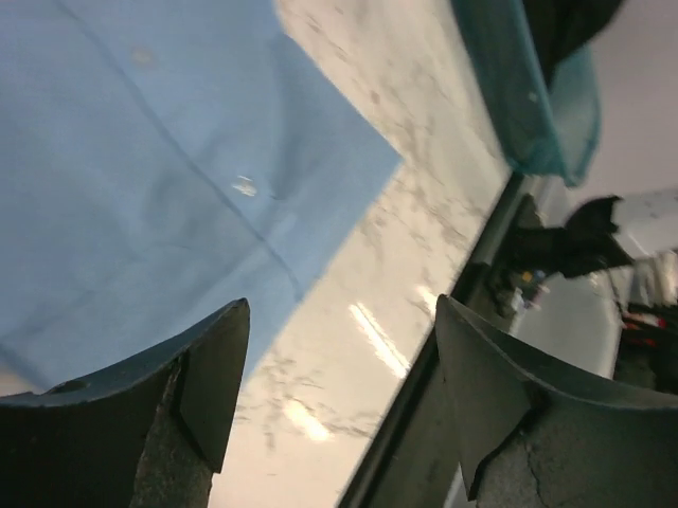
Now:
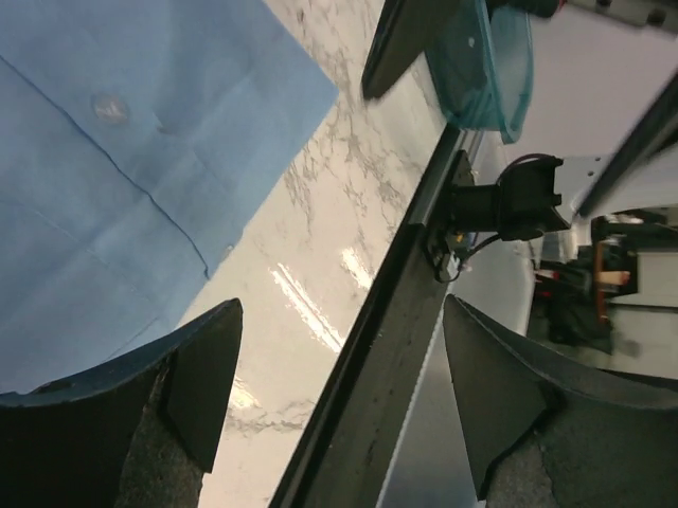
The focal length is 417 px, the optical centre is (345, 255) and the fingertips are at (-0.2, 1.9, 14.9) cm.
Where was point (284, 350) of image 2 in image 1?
[355, 367]
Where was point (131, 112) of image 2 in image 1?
[256, 187]
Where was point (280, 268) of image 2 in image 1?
[354, 298]
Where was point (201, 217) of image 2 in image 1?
[297, 255]
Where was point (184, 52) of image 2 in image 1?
[289, 141]
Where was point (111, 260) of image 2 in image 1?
[241, 284]
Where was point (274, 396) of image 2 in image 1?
[347, 405]
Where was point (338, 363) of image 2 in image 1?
[405, 385]
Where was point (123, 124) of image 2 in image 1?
[253, 196]
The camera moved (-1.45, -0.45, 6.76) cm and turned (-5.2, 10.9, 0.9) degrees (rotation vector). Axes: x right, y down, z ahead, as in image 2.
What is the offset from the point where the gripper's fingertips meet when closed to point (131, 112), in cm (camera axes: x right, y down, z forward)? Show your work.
Same point in image 1: (256, 187)
Lens distortion: small, but the shift is too small to rely on once the turn is undone
Depth by eye ~ 21.2 cm
Right of the camera ~ -11.0 cm
Down from the camera ~ -7.4 cm
From the fingertips = (right, down, depth) - fingertips = (-11.0, -7.4, 21.2) - (-0.2, 1.9, 14.9) = (-10.8, -9.3, 6.3) cm
Would the fingertips close on that exact spot? no
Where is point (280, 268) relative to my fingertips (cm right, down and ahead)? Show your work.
Same point in image 1: (354, 298)
Lens distortion: small
With the camera's turn undone = (354, 298) rotated by (5.2, -10.9, -0.9) degrees = (274, 261)
Parallax in y = 261 - 268 = -7 px, too small to triangulate
Depth by eye ~ 30.6 cm
Right of the camera = (x - centre x) * depth / focal length = (280 - 345) * 30.6 / 417 = -4.8 cm
Down from the camera = (y - centre y) * depth / focal length = (268 - 255) * 30.6 / 417 = 1.0 cm
From the fingertips = (right, down, depth) - fingertips = (-4.8, 1.0, 30.6) - (-0.2, 1.9, 14.9) = (-4.6, -0.9, 15.7) cm
Would the fingertips close on that exact spot? no
